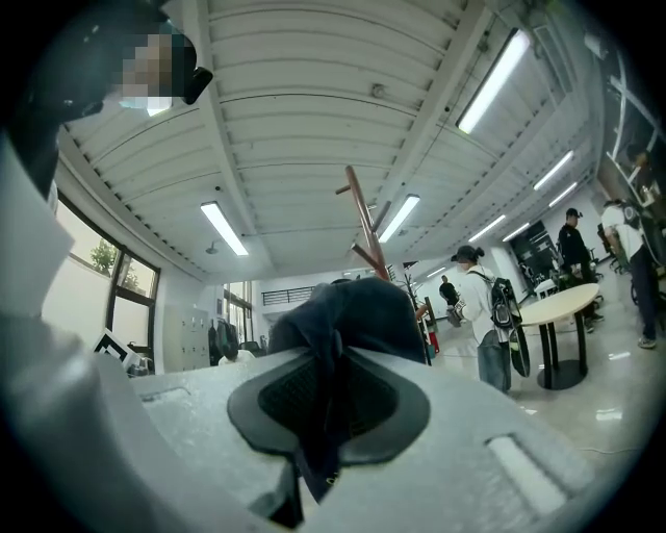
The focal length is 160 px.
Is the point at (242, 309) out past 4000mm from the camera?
Yes
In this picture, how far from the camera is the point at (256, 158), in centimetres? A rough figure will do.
137cm
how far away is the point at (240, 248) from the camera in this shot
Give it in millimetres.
2197mm
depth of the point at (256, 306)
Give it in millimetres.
5101mm
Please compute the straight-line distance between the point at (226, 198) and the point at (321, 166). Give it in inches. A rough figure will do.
50in
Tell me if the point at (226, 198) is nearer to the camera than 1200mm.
No
